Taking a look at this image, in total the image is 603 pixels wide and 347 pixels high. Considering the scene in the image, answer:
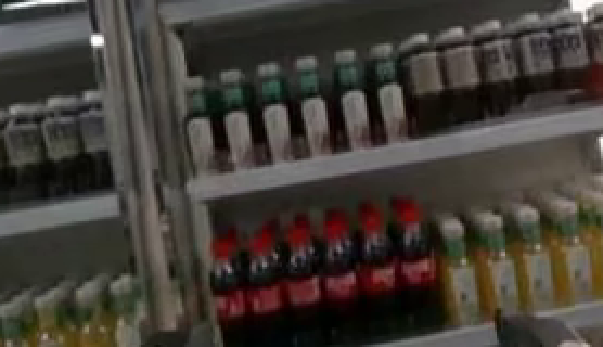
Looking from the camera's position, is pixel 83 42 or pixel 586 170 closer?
pixel 83 42

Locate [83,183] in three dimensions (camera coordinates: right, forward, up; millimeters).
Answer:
(-411, 1387, -19)

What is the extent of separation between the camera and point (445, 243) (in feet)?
4.299

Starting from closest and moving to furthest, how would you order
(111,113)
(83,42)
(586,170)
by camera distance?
1. (111,113)
2. (83,42)
3. (586,170)

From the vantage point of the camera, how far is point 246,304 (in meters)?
1.322

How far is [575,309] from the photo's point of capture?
1.270m

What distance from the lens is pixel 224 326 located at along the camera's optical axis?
132.3 centimetres

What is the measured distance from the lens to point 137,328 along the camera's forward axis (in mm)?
1324

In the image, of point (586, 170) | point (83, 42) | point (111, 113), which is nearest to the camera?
point (111, 113)

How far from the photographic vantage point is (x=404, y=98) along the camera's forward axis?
1.366 metres

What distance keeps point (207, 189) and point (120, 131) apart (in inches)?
7.70

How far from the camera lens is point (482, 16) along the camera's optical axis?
1631mm

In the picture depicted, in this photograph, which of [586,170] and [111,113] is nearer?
[111,113]

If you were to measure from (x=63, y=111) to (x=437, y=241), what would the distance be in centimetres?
74.8

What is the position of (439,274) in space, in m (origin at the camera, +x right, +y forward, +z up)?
(0.259, 1.333, -0.188)

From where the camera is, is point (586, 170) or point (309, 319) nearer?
point (309, 319)

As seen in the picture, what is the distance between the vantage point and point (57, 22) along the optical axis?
136.2 centimetres

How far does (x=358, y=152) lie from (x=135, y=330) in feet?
1.703

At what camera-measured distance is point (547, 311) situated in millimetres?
1289

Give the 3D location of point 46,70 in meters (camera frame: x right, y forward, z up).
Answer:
(-0.546, 1.582, 0.222)

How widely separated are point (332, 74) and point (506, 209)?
1.420ft

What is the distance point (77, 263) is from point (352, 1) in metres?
0.849

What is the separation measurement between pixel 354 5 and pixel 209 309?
26.42 inches
